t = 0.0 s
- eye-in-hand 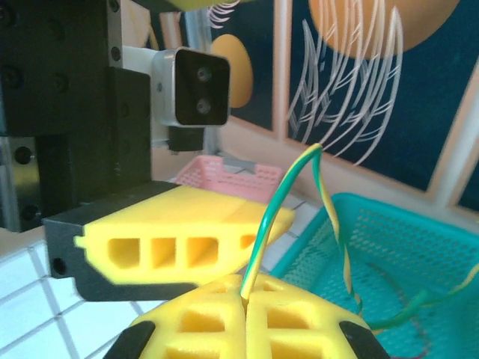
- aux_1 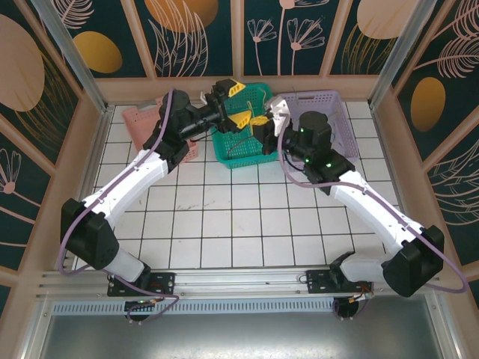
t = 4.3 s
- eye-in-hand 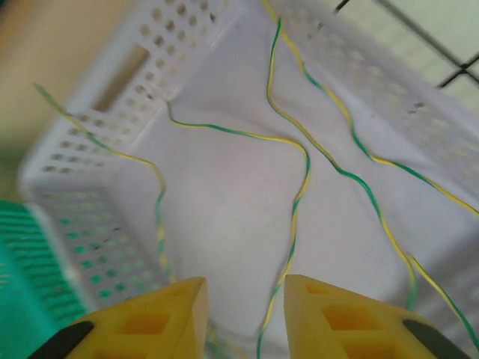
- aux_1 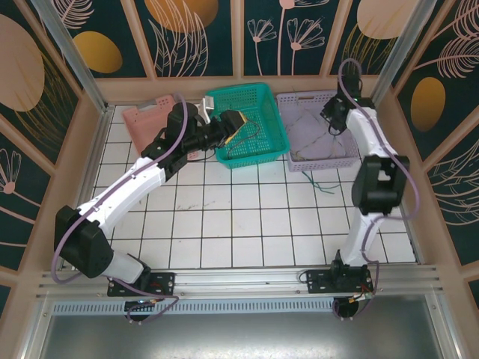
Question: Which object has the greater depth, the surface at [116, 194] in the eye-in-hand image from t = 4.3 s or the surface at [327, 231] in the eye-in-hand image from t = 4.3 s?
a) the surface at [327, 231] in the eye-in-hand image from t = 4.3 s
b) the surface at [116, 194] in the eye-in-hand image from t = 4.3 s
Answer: b) the surface at [116, 194] in the eye-in-hand image from t = 4.3 s

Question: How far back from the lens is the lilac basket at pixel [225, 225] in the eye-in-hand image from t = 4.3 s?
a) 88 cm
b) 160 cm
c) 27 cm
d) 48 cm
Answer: c) 27 cm

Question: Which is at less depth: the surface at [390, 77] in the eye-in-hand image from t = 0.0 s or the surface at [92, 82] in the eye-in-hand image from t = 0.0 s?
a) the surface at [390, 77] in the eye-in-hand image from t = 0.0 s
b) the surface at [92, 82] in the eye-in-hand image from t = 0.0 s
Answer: b) the surface at [92, 82] in the eye-in-hand image from t = 0.0 s

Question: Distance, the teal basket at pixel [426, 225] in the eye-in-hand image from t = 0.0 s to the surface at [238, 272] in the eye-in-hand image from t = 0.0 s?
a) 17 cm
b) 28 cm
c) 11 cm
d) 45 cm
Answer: d) 45 cm

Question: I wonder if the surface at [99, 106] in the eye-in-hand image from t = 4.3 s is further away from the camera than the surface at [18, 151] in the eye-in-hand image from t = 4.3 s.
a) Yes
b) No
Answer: b) No

